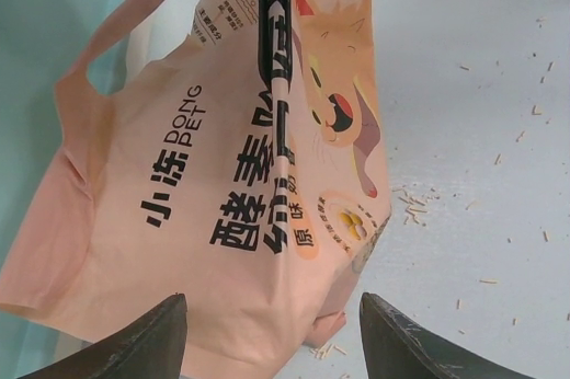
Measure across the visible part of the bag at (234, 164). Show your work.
Actual span ~ 16.5 cm
Edge pixels: (59, 110), (389, 213)
Span in pixels = sqrt((389 - 59)**2 + (213 - 110)**2) = 346 px
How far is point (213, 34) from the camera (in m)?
0.23
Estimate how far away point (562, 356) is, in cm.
29.6
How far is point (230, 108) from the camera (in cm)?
18.6
